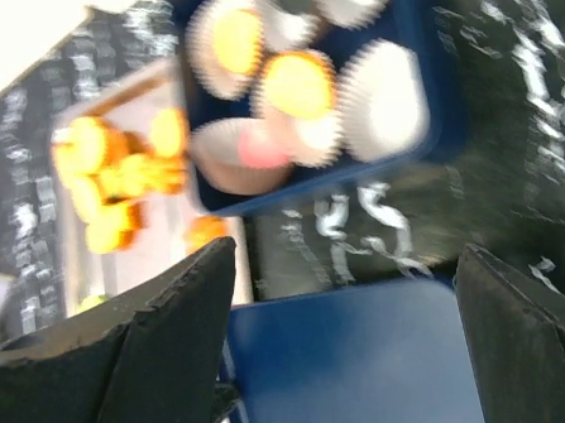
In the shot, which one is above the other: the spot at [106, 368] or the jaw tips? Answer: The jaw tips.
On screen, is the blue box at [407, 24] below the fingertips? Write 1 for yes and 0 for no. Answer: 0.
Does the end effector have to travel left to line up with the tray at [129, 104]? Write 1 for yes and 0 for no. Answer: 1
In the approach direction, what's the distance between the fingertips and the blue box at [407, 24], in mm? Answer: Approx. 156 mm.
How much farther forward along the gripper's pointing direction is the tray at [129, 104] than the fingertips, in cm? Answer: Approx. 29.6 cm.
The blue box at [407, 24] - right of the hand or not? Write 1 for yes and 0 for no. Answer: 1
